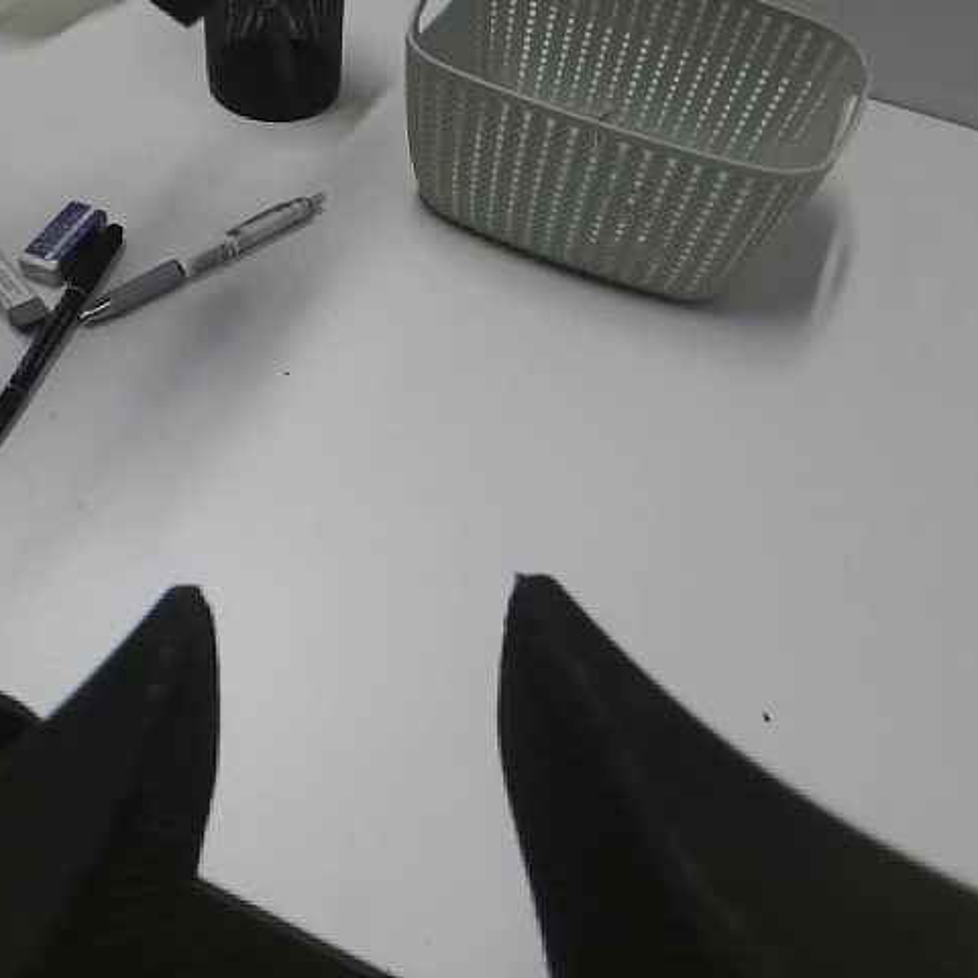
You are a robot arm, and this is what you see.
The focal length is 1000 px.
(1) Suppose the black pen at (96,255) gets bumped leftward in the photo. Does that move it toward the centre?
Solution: no
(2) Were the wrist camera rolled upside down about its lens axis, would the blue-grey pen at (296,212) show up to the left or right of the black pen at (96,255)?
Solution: left
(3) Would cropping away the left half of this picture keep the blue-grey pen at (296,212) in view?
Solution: no
